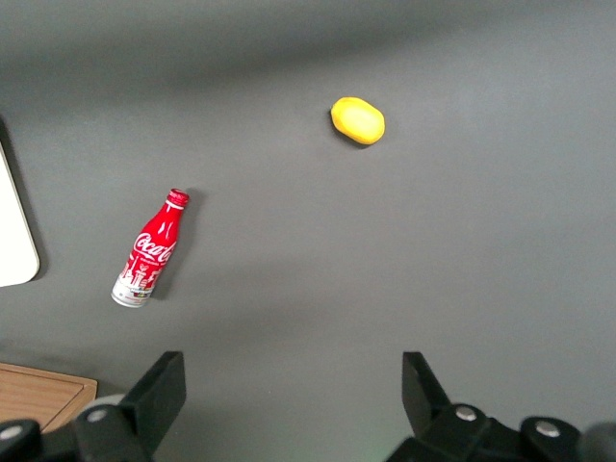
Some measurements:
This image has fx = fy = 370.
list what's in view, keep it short lemon-like yellow object, cola bottle, white rounded-corner object, brown wooden piece, black gripper fingers
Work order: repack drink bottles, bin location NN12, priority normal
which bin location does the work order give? bin NN12
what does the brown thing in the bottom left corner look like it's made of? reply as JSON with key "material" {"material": "wood"}
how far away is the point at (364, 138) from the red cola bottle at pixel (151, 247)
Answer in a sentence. The 3D distance between the red cola bottle at pixel (151, 247) and the point at (364, 138) comes to 0.346 meters.
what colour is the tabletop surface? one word gray
